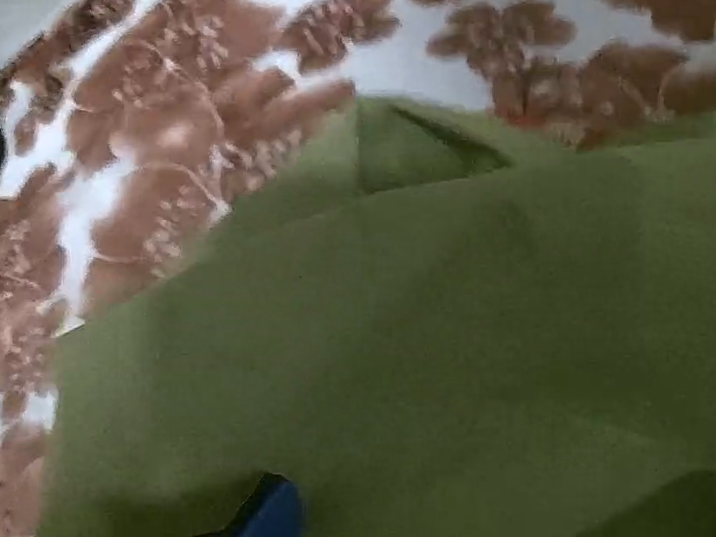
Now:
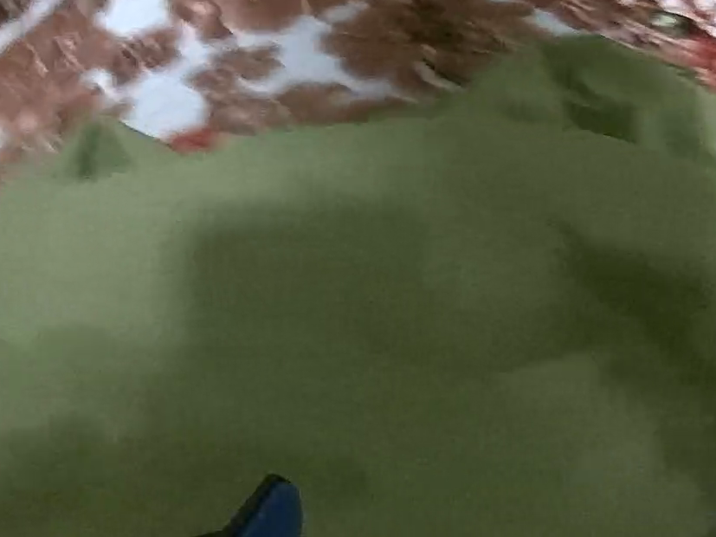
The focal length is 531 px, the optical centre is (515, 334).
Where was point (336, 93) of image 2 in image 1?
[678, 62]
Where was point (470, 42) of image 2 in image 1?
out of view
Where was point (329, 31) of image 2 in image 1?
out of view
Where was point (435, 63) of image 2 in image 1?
out of view
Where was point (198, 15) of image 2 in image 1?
out of view
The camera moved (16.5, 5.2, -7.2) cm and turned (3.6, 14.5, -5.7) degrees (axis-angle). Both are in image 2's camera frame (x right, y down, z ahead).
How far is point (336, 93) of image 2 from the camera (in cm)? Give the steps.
In image 1: (678, 62)
Lens distortion: too large to triangulate
Estimated depth ≈ 34.6 cm
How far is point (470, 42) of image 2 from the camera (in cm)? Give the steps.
In image 1: out of view, so can't triangulate
Estimated depth ≈ 40.5 cm
